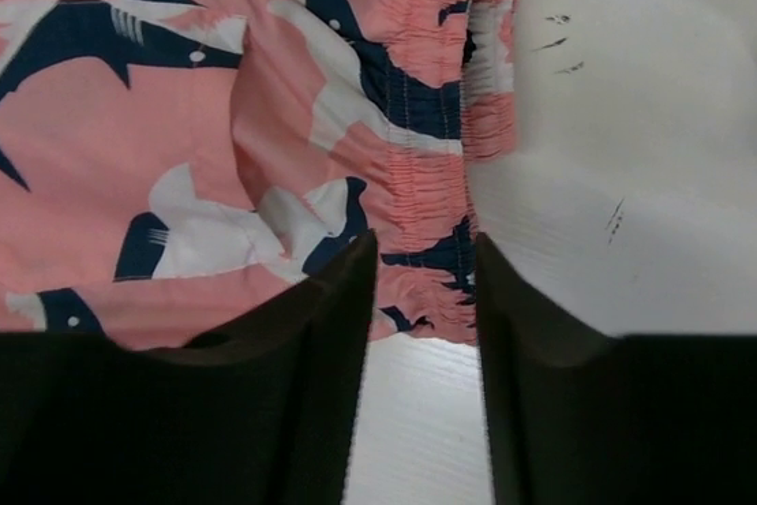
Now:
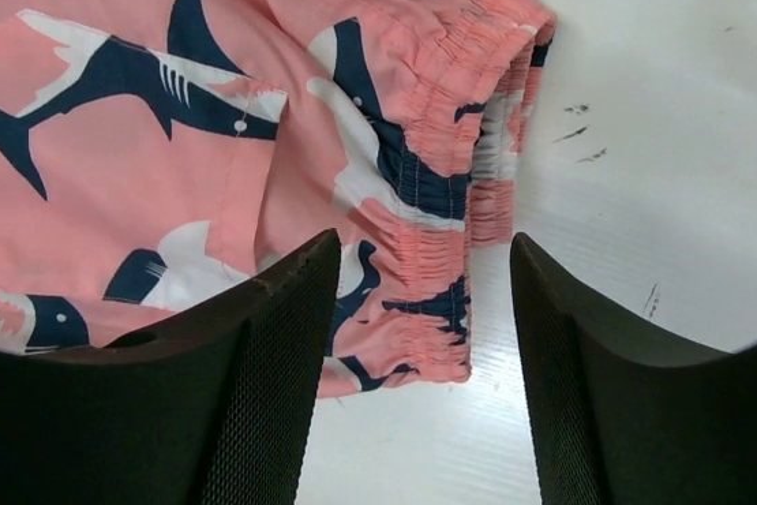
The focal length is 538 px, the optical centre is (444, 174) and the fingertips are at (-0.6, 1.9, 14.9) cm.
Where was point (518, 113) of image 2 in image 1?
[509, 22]
